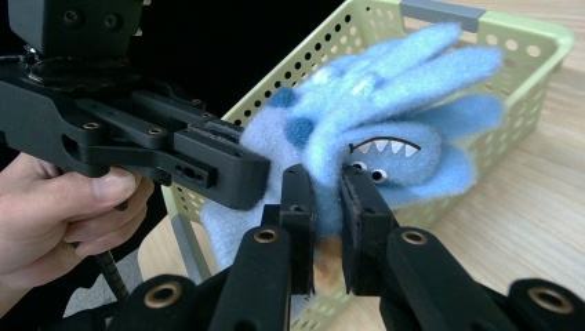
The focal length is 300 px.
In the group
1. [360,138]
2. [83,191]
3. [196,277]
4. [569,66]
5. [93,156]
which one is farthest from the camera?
[569,66]

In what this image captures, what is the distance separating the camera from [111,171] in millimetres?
137

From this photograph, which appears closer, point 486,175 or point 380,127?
point 380,127

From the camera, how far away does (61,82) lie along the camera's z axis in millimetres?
139

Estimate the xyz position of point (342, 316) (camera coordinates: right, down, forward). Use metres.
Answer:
(0.041, 0.121, 0.239)

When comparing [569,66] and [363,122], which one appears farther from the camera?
[569,66]

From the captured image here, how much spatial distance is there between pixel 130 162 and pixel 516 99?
20.9cm

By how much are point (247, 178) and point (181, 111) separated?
0.060 meters

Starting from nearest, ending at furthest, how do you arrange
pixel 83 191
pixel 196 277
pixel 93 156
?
pixel 93 156, pixel 83 191, pixel 196 277

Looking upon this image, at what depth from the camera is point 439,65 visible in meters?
0.085

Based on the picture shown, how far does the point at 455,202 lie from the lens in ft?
0.780

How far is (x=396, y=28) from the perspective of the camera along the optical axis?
0.303 metres

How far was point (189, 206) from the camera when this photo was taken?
0.998 feet

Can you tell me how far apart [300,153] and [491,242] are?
19.2 cm

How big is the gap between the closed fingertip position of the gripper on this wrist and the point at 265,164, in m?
0.022

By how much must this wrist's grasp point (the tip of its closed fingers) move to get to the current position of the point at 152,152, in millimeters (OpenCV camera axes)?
(-66, -12, 9)

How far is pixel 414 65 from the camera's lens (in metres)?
0.095

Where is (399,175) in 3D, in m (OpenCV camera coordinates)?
(0.033, 0.003, 0.092)

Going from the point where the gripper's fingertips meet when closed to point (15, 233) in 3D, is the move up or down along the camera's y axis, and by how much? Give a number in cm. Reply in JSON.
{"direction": "down", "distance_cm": 2.7}

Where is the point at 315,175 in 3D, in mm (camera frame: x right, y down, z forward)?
(7, 3, 91)

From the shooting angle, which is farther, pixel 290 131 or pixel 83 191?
pixel 83 191

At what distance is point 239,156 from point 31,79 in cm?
10.2

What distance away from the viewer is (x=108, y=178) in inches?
5.40

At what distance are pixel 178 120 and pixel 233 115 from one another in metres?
0.163

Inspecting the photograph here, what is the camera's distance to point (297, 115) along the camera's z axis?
10.6 centimetres

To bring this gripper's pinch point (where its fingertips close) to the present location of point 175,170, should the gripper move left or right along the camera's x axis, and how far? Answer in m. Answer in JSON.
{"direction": "left", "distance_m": 0.057}

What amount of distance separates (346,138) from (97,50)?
0.151m
